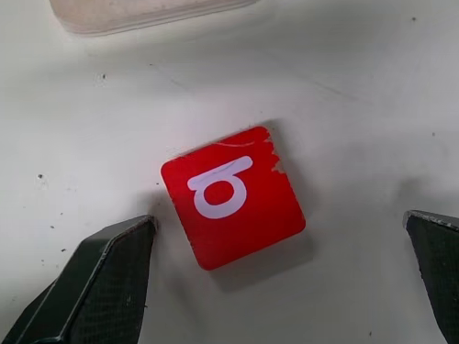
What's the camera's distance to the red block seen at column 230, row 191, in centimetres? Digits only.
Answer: 9.8
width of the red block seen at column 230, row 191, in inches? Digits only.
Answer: 1.2
